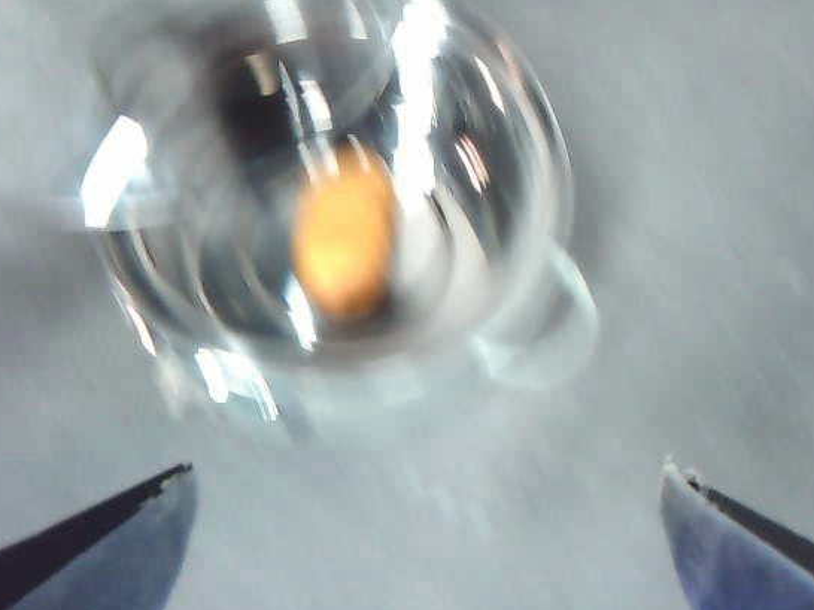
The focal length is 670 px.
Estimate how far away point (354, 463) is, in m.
0.440
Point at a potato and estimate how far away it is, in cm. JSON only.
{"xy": [345, 237], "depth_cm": 38.3}
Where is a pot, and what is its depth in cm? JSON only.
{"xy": [461, 296], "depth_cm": 43.3}
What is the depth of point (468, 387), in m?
0.458
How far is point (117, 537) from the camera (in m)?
0.086
